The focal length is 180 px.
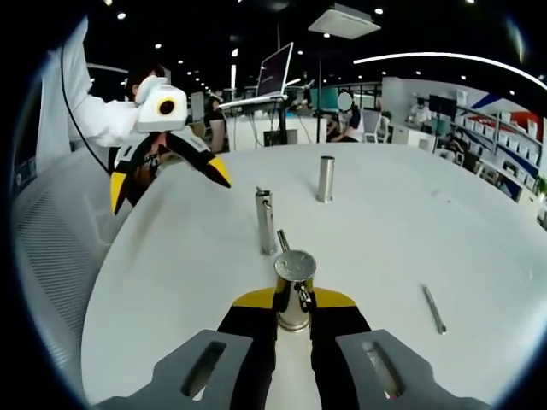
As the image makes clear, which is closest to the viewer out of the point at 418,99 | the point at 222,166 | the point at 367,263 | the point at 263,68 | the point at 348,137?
the point at 367,263

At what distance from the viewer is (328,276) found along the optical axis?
0.146 meters

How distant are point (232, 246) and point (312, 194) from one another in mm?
150

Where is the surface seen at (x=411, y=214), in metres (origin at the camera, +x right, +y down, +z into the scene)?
(0.189, 0.009, 0.223)

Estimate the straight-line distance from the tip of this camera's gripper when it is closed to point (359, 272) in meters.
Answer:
0.068

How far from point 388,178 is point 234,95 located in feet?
15.715

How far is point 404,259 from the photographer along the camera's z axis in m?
0.154

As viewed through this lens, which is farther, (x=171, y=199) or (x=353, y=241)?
(x=171, y=199)

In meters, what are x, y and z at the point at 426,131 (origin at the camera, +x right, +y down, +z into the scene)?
(3.077, -1.682, 2.746)

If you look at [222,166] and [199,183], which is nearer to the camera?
[222,166]

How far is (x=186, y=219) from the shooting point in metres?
0.224

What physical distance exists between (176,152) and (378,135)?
348.2 cm

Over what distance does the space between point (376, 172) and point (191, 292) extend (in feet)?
1.320

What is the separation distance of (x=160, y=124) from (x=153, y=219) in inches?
5.57

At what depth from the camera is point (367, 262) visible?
0.156m

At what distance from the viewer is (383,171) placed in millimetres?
381

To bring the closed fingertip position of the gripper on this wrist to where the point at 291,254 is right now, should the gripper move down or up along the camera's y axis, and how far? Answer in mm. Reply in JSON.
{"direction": "up", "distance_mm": 39}

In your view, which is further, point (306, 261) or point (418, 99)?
point (418, 99)

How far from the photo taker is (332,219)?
22.1 centimetres

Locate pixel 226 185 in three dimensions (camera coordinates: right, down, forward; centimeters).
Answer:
(-8.1, -3.1, 23.8)

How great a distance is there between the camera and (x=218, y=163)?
0.774 ft

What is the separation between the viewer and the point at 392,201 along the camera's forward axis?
25.8cm

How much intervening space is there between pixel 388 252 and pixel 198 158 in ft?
0.872

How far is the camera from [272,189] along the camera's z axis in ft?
0.972

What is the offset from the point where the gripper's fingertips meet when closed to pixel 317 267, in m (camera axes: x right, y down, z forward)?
(0.025, -0.008, 0.030)

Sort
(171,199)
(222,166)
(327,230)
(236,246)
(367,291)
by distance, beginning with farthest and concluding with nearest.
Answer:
(171,199), (222,166), (327,230), (236,246), (367,291)

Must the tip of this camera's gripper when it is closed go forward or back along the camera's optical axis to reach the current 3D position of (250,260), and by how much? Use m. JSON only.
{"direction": "forward", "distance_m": 0.040}
